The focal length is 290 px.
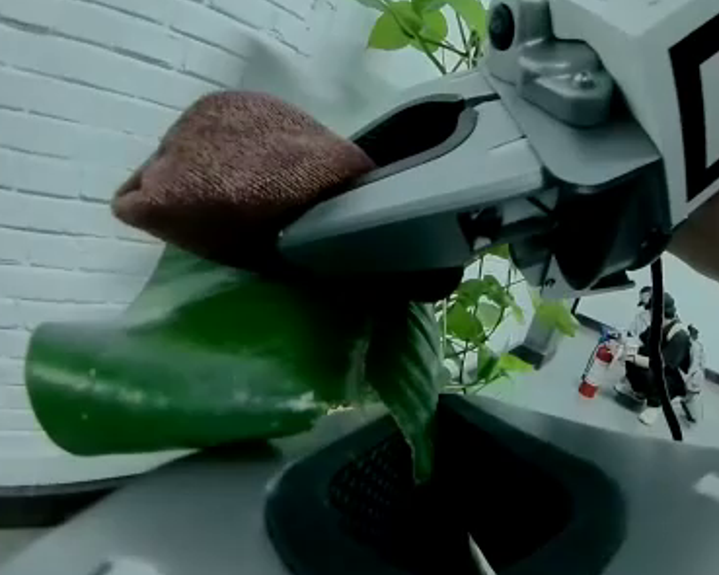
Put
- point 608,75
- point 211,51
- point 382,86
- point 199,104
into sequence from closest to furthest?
point 608,75, point 199,104, point 211,51, point 382,86

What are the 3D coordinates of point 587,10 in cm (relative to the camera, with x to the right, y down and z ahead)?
(6.6, -8.8, 5.0)

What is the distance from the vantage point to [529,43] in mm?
78

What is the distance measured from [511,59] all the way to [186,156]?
12.6 cm

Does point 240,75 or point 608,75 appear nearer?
point 608,75

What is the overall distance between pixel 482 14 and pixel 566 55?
35.8 cm

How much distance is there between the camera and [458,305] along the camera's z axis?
53.5 cm

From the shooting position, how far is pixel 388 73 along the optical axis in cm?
62.1

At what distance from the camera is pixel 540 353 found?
6.548ft

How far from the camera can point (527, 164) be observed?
0.079m

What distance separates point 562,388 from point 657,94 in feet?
8.020

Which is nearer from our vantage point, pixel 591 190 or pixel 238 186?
pixel 591 190

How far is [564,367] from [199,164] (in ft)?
9.012

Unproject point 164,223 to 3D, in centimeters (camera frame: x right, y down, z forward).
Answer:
(-7.0, -2.1, 9.9)

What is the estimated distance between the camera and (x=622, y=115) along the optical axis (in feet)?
0.201

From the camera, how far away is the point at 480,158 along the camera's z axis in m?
0.089

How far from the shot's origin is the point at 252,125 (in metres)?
0.102

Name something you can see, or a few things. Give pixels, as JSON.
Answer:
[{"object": "leaf", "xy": [186, 365]}]
